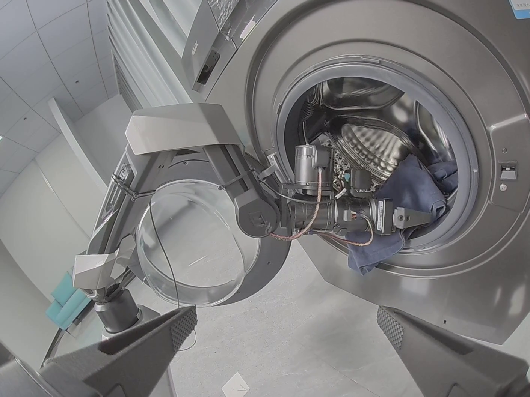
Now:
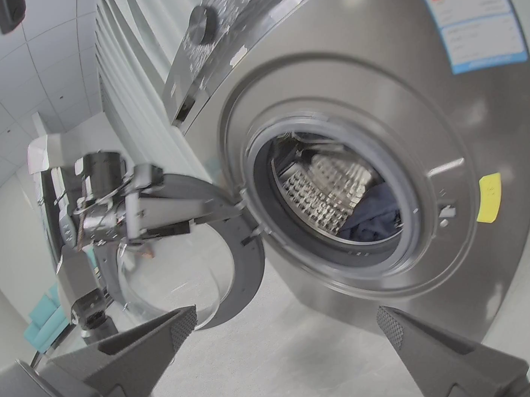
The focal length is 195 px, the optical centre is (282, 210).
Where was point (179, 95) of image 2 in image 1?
[201, 55]
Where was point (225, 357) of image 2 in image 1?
[245, 333]
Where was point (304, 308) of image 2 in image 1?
[329, 285]
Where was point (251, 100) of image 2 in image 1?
[285, 48]
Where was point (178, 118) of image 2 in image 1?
[200, 81]
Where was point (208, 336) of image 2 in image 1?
[228, 312]
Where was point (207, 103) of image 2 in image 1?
[234, 56]
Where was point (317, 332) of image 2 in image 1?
[341, 310]
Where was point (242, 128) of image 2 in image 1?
[273, 81]
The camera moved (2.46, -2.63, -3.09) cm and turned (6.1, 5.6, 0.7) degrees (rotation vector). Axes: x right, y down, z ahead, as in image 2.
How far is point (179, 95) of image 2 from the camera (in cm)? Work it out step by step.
Same point in image 1: (201, 55)
Lens distortion: too large to triangulate
Depth by eye ≈ 32.1 cm
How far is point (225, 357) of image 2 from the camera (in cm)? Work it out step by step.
Same point in image 1: (245, 333)
Lens distortion: too large to triangulate
Depth by eye ≈ 66.1 cm
